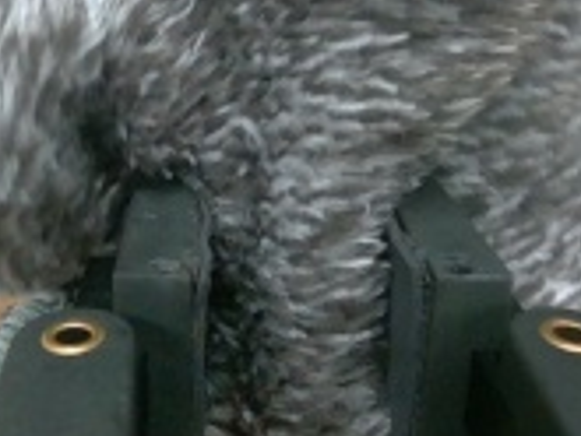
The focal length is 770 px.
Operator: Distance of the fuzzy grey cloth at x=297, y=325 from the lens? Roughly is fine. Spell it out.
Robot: Nine centimetres
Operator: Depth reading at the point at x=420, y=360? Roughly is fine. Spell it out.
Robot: Eight centimetres
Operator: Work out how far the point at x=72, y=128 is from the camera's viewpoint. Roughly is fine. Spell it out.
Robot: Nine centimetres
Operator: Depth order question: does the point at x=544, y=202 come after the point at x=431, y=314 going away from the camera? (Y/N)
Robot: Y
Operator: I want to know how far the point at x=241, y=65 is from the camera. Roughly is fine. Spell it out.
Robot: Nine centimetres
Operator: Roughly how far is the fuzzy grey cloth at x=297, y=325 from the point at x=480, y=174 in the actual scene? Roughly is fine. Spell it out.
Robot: Three centimetres
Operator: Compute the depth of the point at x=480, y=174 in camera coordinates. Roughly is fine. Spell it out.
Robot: Ten centimetres
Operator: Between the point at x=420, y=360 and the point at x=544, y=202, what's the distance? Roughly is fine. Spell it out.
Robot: Three centimetres
